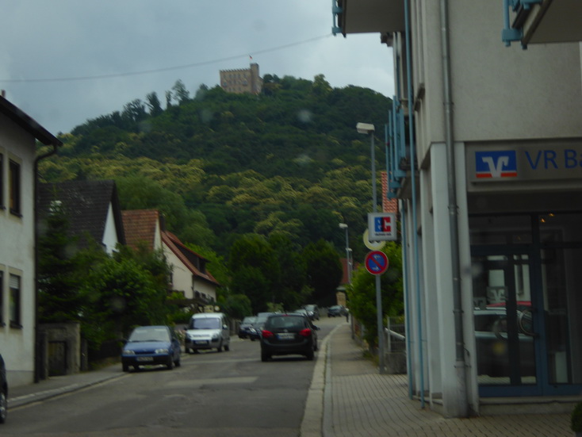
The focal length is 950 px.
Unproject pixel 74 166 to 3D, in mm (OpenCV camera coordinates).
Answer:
(-18085, -4364, 79375)

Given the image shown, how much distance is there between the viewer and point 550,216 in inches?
559

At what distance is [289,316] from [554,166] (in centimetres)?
2033

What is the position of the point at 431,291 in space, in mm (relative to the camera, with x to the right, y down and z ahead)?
(2158, 1119, 14594)

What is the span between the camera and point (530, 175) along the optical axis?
12.8 m

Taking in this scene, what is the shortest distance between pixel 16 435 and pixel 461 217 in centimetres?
677

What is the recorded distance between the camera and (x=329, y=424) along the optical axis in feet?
43.7

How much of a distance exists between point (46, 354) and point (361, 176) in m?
52.8

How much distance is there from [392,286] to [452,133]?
49.5ft

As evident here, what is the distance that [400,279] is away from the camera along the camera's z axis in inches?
1065

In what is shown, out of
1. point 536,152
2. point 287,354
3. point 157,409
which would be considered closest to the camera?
point 536,152

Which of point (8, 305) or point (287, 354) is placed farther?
point (287, 354)

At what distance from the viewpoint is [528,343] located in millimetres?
13977

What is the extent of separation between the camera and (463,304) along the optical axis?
12.7 metres

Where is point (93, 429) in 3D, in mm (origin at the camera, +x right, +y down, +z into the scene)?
(-2816, 3002, 13547)

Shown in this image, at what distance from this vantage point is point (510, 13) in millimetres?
11516

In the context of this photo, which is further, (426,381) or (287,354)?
(287,354)

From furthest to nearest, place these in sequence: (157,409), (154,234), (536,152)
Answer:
(154,234) > (157,409) > (536,152)

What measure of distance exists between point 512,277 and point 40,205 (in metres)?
26.9

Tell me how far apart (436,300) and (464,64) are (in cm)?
374

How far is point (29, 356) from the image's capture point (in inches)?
1021

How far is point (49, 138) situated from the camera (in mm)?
27391

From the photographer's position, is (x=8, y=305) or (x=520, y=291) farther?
(x=8, y=305)
